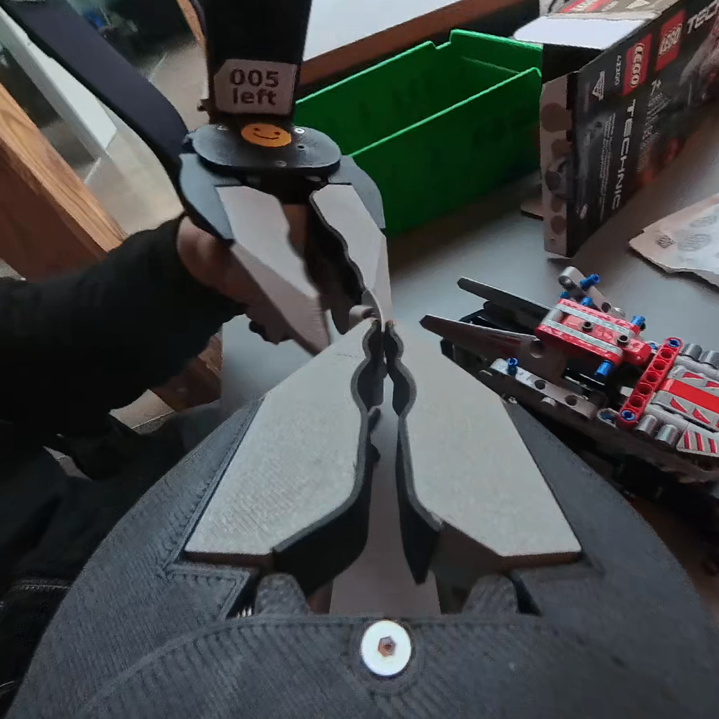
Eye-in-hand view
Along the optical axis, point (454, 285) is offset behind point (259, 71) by 162 mm.
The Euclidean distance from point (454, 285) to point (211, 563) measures 340 mm.
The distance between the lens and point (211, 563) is 64 mm.
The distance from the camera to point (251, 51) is 199 mm.
